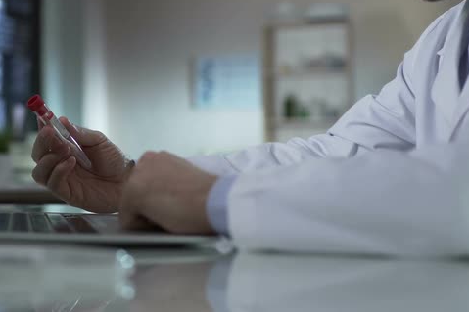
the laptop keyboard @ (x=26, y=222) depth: 124.5 cm.
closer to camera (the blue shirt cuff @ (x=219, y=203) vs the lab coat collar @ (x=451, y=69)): The blue shirt cuff.
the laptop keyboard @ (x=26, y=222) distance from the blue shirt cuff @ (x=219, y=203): 27.7 cm.
